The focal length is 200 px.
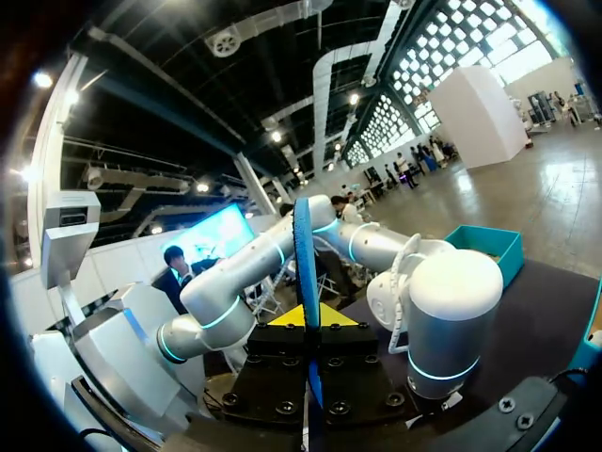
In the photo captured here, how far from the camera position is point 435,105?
4.014 m

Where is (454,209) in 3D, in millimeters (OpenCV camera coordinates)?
(2616, -411, 3008)

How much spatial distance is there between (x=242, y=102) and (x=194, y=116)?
131.5 cm

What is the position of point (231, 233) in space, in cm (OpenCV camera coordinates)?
(-90.5, 1.6, 204.9)

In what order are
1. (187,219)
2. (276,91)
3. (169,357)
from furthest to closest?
(187,219) > (276,91) > (169,357)

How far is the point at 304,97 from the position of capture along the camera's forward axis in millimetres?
5071

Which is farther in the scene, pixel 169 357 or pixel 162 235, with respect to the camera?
pixel 162 235

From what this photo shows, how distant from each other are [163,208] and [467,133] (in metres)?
8.665

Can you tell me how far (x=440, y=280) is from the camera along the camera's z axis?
0.447ft

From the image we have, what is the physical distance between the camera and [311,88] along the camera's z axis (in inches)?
187.11

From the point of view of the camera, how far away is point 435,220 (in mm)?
3170

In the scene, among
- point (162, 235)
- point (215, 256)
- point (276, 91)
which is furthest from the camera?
point (276, 91)

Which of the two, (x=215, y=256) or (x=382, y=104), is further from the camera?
(x=382, y=104)

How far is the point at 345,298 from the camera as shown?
2.724 meters

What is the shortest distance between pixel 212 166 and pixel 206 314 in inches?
256.86

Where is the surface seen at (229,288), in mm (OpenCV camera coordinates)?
(-187, 125, 395)

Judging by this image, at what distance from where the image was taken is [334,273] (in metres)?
2.606

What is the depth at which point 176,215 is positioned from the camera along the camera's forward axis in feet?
17.239

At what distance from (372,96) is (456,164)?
4.220 meters

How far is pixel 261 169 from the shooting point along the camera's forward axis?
274.74 inches

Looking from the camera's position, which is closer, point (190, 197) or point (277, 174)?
point (190, 197)

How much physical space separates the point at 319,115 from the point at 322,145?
1364mm

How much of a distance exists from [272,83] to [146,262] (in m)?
4.894
